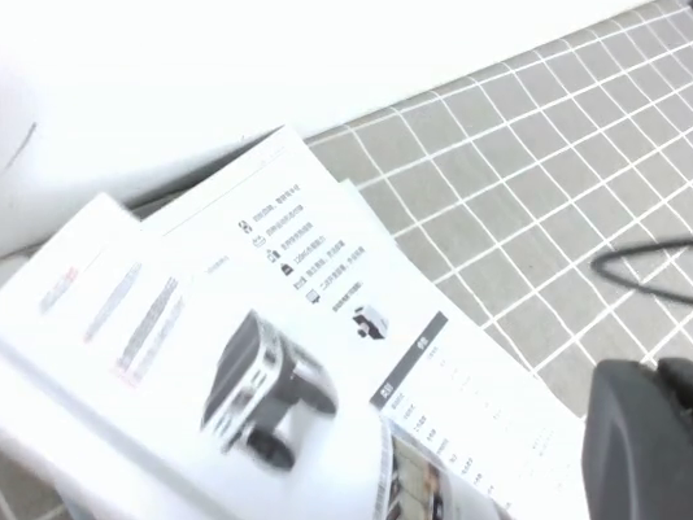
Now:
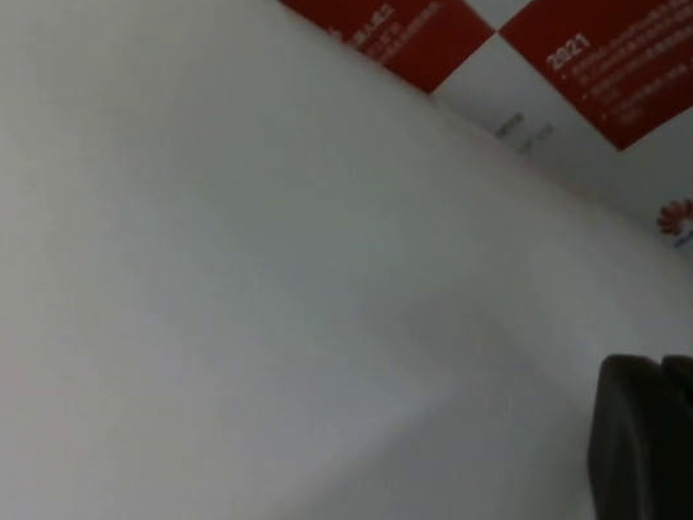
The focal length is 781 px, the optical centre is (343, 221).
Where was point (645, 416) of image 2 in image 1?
on the gripper
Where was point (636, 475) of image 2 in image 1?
on the gripper
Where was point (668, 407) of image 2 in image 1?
on the gripper
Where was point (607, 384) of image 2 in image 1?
on the gripper
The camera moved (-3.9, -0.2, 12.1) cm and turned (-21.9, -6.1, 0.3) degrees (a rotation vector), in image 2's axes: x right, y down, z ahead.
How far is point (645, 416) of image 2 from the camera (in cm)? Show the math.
Same point in image 1: it moves with the camera, so can't triangulate
Depth ≈ 9.1 cm
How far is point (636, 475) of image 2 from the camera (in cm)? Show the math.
Same point in image 1: it moves with the camera, so can't triangulate
Depth ≈ 8.3 cm
